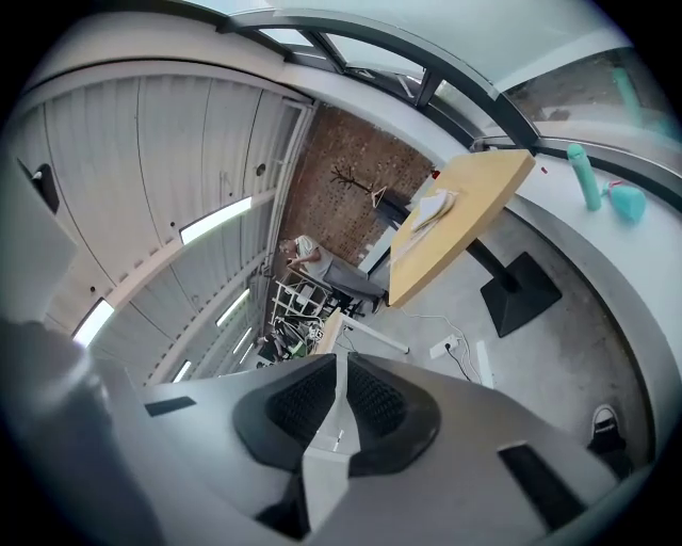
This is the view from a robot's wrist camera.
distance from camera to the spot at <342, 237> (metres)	3.6
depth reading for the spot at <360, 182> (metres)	2.7
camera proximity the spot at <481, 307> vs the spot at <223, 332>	spot at <481, 307>
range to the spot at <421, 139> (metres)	1.2
